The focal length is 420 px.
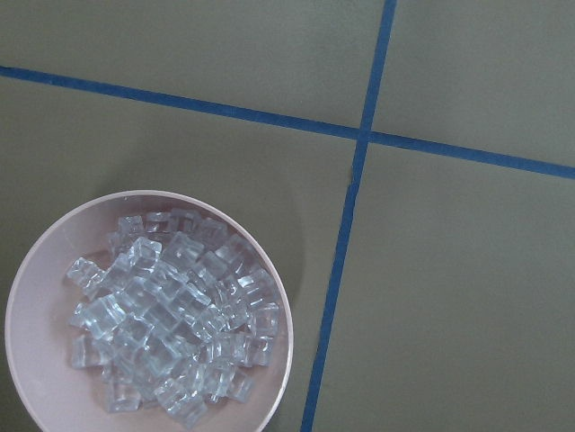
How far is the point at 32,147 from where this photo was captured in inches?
15.15

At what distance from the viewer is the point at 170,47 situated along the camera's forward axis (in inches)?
14.80

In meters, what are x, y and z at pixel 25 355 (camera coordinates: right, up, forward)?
(-0.193, -0.104, 0.304)

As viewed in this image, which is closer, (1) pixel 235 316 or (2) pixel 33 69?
(1) pixel 235 316

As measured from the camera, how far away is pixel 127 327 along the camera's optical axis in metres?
0.33

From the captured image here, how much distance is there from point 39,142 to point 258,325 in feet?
0.87

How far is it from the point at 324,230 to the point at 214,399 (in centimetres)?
16.8

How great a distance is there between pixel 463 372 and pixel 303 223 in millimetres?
196

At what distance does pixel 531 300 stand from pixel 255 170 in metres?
0.27

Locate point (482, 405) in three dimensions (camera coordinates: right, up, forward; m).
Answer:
(0.175, -0.171, 0.373)

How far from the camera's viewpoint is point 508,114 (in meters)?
0.36

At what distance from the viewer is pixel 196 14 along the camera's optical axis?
37.4 centimetres

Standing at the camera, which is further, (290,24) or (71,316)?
(290,24)

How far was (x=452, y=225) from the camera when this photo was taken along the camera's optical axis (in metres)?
0.37

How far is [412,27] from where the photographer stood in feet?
1.20

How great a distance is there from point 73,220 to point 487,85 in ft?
1.16

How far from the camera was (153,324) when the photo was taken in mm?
326

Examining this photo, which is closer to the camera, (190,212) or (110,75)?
(190,212)

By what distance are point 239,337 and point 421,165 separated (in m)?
0.21

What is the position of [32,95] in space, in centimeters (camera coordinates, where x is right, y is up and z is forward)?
(-23.7, 11.0, 38.3)

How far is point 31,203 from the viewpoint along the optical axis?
0.39 metres
